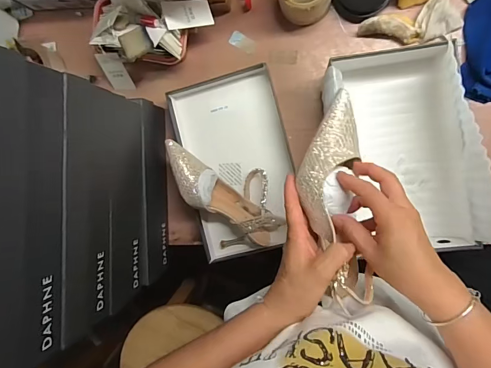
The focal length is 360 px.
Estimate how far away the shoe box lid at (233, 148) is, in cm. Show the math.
Opposite edges: (209, 79), (257, 250)
Real span across the view ~ 31.1 cm
Span in pixels = sqrt((257 - 209)**2 + (250 - 79)**2) = 178 px
Distance from the camera = focal length * real span / span in pixels = 360 * 31.1 / 178 = 62.9 cm
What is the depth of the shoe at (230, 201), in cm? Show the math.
Opposite edges: (165, 140), (284, 225)
Real span across the view ~ 24.2 cm
Span in pixels = sqrt((284 - 165)**2 + (225 - 140)**2) = 146 px
Distance from the camera = focal length * real span / span in pixels = 360 * 24.2 / 146 = 59.7 cm
